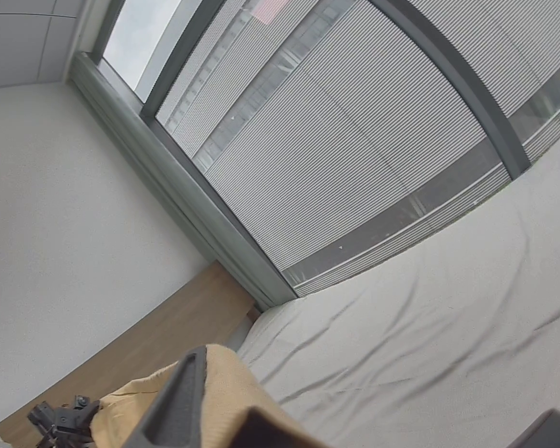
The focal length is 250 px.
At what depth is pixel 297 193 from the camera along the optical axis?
142.9 cm

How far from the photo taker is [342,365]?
0.751 m

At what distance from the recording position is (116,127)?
56.58 inches

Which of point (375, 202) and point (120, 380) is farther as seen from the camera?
point (375, 202)

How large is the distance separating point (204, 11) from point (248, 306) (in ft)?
6.066

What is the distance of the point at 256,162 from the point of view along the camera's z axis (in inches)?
57.04

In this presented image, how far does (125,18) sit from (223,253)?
6.409ft

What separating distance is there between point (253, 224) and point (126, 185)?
89.7cm

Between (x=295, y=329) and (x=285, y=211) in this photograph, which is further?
(x=285, y=211)

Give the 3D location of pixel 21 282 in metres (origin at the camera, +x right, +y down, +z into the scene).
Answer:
(-1.133, 0.283, 0.707)

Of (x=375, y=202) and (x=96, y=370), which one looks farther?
(x=375, y=202)

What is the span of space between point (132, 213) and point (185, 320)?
73.6cm

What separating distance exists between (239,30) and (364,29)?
2.180 feet

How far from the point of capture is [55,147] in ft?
3.734

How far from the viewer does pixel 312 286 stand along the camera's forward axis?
154.3cm

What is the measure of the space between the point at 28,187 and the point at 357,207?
1841mm

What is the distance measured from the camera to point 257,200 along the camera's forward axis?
1.541 m

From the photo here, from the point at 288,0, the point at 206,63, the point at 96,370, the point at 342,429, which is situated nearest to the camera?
the point at 342,429

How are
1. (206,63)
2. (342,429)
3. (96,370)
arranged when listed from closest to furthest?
(342,429)
(96,370)
(206,63)

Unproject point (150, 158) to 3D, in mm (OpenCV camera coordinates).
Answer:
(-820, -437, 1429)

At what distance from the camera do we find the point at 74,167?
1186mm

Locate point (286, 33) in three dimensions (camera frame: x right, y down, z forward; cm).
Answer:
(9.0, -96.5, 110.7)

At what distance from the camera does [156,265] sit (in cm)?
130.8
